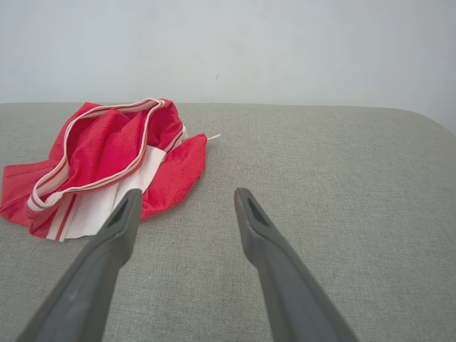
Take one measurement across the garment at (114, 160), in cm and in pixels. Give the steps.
Actual span ≈ 25.3 cm
Edge pixels: (1, 194), (203, 135)
Span in pixels = sqrt((203 - 1)^2 + (194 - 135)^2) = 210 px
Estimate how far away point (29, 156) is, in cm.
33.4
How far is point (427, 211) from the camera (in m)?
0.245
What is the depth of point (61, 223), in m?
0.231
